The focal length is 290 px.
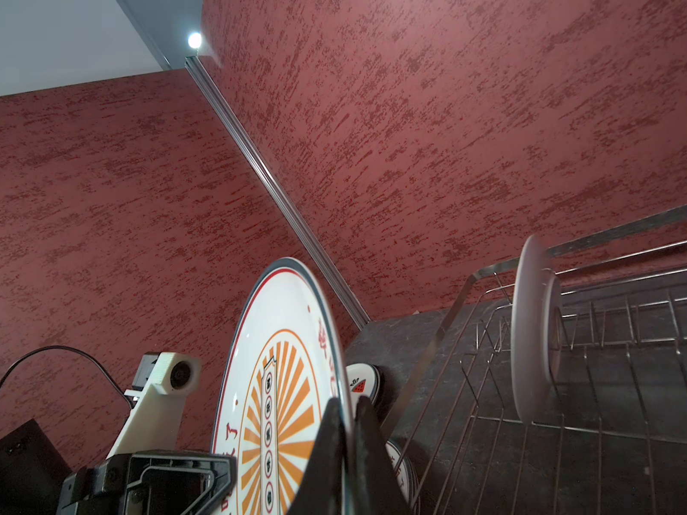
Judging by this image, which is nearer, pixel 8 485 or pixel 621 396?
pixel 8 485

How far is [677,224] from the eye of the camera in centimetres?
38.2

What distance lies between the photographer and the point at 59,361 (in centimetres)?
57.7

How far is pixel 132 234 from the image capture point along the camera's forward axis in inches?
27.29

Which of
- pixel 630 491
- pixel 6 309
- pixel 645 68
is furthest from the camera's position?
pixel 6 309

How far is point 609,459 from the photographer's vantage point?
10.31 inches

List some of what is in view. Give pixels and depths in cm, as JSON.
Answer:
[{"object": "smaller sunburst plate", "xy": [533, 329], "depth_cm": 25.2}]

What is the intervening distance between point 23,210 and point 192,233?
1.031ft

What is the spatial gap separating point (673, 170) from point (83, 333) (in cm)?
101.7

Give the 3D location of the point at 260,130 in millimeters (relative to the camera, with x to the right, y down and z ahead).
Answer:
(-245, -351, 844)

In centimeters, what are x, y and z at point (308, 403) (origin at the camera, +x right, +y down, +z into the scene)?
(-1.6, 5.9, 12.8)

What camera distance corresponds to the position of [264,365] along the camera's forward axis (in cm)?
18.1

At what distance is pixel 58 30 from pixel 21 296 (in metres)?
0.642

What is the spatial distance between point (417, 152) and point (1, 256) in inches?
32.94

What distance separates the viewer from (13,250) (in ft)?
1.899

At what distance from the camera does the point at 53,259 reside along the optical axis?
60.9cm

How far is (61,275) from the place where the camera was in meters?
0.608

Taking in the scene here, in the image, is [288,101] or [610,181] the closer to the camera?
[610,181]
